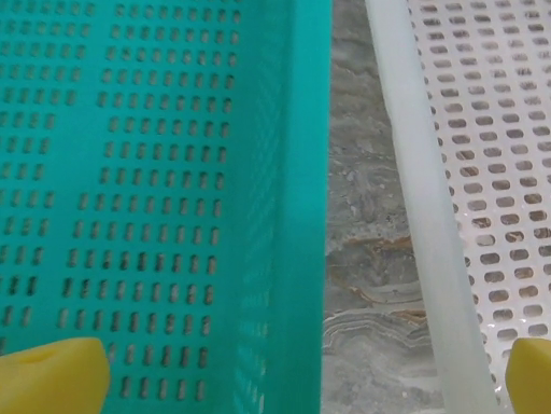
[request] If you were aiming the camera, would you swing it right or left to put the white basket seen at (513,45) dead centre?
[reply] right
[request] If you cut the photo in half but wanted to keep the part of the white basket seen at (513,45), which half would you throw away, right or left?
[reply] left
